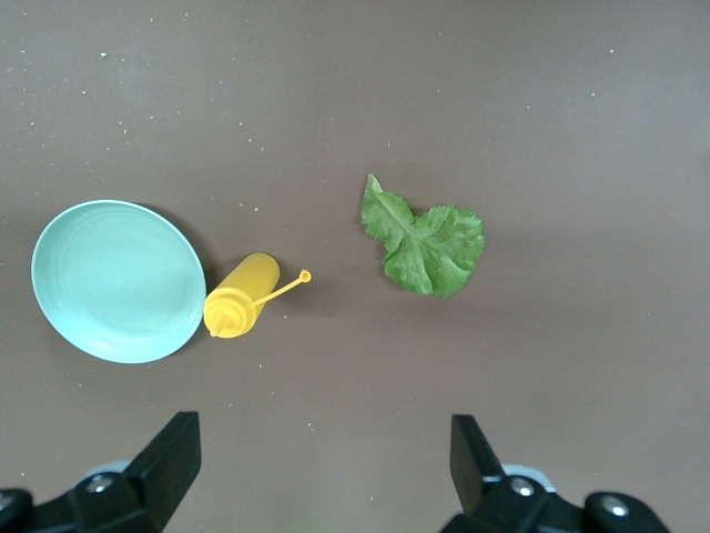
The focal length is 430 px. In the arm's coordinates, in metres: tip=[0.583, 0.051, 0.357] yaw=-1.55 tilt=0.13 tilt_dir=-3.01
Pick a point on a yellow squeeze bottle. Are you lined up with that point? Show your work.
Yellow squeeze bottle: pixel (235, 304)
Going straight down, the gripper lands at: (341, 245)
Gap right in the image ≈ -0.091 m
Gap up in the image ≈ -0.023 m
Image right, in the arm's axes = (cos(yaw), sin(yaw)) = (cos(-1.55), sin(-1.55)) = (0.021, -1.000)
Image up, in the arm's axes = (-sin(yaw), cos(yaw)) = (1.000, 0.021)
Move = gap right * image right + gap up * image up = -0.091 * (0.021, -1.000) + (-0.023) * (1.000, 0.021) = (-0.025, 0.091) m
Goal = tip + move = (0.583, 0.051) + (-0.025, 0.091) = (0.558, 0.142) m
Distance to move = sqrt((-0.025)^2 + 0.091^2) = 0.094 m
Lined up (within 0.02 m)? 0.094 >= 0.02, so no
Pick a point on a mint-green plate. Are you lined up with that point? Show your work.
Mint-green plate: pixel (117, 274)
Going straight down, the gripper lands at: (341, 245)
Gap right in the image ≈ -0.270 m
Gap up in the image ≈ -0.030 m
Image right, in the arm's axes = (cos(yaw), sin(yaw)) = (cos(-1.55), sin(-1.55)) = (0.021, -1.000)
Image up, in the arm's axes = (-sin(yaw), cos(yaw)) = (1.000, 0.021)
Move = gap right * image right + gap up * image up = -0.270 * (0.021, -1.000) + (-0.030) * (1.000, 0.021) = (-0.036, 0.269) m
Goal = tip + move = (0.583, 0.051) + (-0.036, 0.269) = (0.547, 0.320) m
Distance to move = sqrt((-0.036)^2 + 0.269^2) = 0.271 m
Lined up (within 0.02 m)? 0.271 >= 0.02, so no
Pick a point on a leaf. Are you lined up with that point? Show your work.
Leaf: pixel (435, 249)
Going straight down, the gripper lands at: (341, 245)
Gap right in the image ≈ 0.111 m
Gap up in the image ≈ -0.005 m
Image right, in the arm's axes = (cos(yaw), sin(yaw)) = (cos(-1.55), sin(-1.55)) = (0.021, -1.000)
Image up, in the arm's axes = (-sin(yaw), cos(yaw)) = (1.000, 0.021)
Move = gap right * image right + gap up * image up = 0.111 * (0.021, -1.000) + (-0.005) * (1.000, 0.021) = (-0.003, -0.111) m
Goal = tip + move = (0.583, 0.051) + (-0.003, -0.111) = (0.580, -0.060) m
Distance to move = sqrt((-0.003)^2 + (-0.111)^2) = 0.111 m
Lined up (within 0.02 m)? 0.111 >= 0.02, so no
